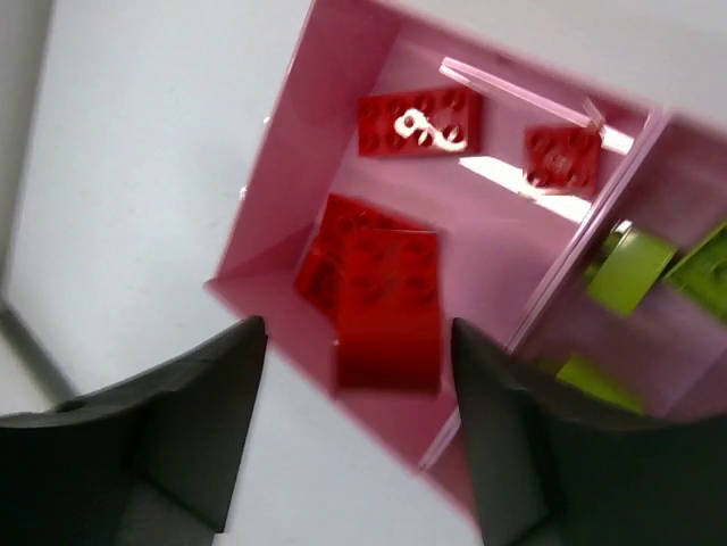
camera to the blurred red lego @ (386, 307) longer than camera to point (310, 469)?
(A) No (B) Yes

A

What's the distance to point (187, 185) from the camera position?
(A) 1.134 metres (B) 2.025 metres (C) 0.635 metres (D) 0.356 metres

D

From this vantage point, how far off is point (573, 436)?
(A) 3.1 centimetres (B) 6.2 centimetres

B

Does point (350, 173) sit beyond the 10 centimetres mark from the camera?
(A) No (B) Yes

B

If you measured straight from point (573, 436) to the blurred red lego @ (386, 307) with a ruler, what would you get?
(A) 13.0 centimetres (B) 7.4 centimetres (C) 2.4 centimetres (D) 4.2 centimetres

B

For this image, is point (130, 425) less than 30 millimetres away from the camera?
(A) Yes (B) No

B

